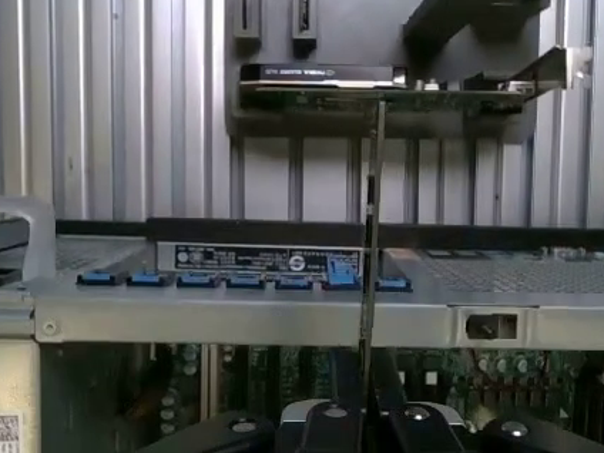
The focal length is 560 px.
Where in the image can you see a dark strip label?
(262,255)

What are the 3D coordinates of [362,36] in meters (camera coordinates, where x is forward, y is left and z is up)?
(0.361, -0.040, 0.124)

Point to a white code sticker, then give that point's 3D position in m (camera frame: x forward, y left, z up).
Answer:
(6,428), at (0.221, 0.115, -0.078)

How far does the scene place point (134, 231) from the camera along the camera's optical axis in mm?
372

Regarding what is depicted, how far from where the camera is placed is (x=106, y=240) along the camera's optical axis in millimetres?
365

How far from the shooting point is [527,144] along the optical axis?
0.380m

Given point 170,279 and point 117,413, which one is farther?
point 117,413

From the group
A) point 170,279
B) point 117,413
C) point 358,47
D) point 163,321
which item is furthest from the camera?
point 358,47

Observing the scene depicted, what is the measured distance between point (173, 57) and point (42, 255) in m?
0.179

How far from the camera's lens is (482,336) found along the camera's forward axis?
0.713 feet

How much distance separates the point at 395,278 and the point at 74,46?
266mm

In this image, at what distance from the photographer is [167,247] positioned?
364 millimetres

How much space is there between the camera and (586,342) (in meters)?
0.217

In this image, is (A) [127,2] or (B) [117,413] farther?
(A) [127,2]

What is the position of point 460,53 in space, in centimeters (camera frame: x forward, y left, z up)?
(36.4, -10.5, 11.4)

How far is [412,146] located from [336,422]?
29.7cm

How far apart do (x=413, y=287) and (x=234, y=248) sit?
0.151 meters

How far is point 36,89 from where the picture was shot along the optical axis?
368 millimetres

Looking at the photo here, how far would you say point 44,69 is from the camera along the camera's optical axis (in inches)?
14.44
